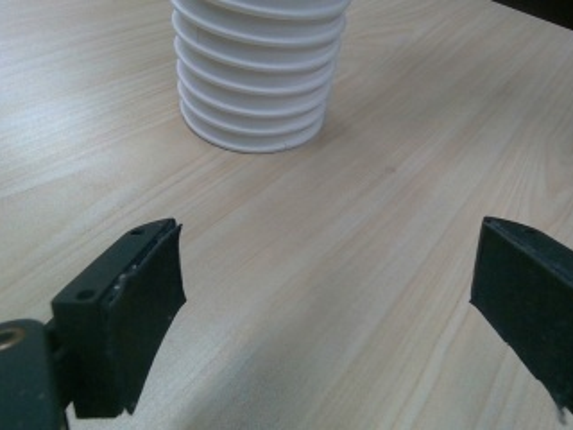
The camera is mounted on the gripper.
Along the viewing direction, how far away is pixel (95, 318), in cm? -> 6.4
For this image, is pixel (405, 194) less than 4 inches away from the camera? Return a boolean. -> False
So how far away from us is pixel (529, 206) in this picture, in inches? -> 8.5
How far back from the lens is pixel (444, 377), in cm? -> 14.4
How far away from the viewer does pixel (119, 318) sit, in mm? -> 68
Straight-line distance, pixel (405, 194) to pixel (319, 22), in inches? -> 3.8
